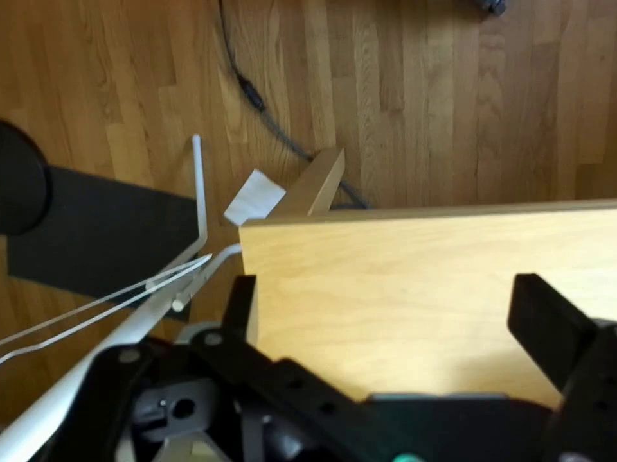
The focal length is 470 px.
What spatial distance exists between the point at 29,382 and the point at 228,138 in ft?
3.823

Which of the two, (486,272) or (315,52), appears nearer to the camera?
(486,272)

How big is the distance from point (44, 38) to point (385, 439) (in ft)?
4.912

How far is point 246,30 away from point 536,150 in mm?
777

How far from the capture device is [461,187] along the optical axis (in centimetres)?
122.9

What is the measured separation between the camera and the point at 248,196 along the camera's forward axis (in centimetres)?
129.9

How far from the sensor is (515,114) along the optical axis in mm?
1156

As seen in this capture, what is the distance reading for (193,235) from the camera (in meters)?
1.350

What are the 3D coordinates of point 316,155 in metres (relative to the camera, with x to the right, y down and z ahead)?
(0.021, -0.200, 1.251)

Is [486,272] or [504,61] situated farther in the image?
[504,61]

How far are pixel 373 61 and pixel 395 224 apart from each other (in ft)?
2.644

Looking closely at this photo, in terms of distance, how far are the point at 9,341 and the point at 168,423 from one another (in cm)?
182.9

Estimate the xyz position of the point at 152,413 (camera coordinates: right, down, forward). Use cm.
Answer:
(-3.5, 4.1, 10.5)

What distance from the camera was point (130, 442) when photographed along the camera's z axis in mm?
84

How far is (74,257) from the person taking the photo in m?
1.438

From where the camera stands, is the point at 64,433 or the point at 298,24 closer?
the point at 64,433

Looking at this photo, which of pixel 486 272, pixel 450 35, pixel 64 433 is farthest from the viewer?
pixel 450 35

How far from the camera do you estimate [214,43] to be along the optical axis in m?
1.198

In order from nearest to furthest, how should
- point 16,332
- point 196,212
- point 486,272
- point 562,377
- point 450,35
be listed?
1. point 562,377
2. point 486,272
3. point 450,35
4. point 196,212
5. point 16,332

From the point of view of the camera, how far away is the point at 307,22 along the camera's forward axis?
115.4 centimetres

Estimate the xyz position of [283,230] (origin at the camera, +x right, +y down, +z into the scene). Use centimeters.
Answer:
(-2.6, -0.1, 48.9)

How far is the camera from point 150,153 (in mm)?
1313

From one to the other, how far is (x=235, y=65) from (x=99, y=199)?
56.0 cm
